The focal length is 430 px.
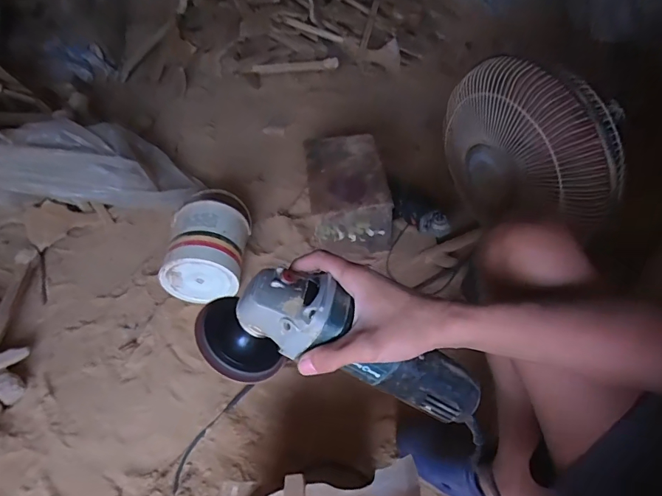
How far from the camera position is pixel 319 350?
0.36 m

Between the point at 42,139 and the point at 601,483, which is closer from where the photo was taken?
the point at 601,483

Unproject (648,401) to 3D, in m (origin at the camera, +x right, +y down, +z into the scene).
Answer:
(0.286, 0.138, 0.379)

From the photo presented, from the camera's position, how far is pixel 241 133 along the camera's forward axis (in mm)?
1475

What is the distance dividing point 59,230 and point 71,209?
0.232 feet

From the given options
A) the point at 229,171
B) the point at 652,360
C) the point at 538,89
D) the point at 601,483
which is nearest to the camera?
the point at 652,360

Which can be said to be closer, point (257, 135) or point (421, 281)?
point (421, 281)

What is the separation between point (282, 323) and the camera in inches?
14.57

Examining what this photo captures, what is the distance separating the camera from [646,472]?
1.262ft

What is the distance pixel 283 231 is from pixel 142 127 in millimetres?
694

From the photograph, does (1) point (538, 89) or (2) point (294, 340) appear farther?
(1) point (538, 89)

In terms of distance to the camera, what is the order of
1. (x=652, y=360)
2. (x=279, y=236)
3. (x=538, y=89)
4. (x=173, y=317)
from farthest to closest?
(x=279, y=236), (x=173, y=317), (x=538, y=89), (x=652, y=360)

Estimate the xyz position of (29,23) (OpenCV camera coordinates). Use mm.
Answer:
(-1111, -832, 1601)

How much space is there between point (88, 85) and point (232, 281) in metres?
1.25

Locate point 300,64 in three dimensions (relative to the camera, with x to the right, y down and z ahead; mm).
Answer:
(-113, -693, 1609)

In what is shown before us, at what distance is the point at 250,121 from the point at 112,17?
2.751 ft

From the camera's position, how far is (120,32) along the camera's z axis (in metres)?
1.80

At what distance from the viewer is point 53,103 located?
56.14 inches

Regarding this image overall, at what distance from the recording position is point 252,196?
133.0 centimetres

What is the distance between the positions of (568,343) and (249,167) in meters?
1.24

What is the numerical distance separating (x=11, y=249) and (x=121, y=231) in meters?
0.29

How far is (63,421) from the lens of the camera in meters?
0.87

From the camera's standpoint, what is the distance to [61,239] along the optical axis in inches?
46.89
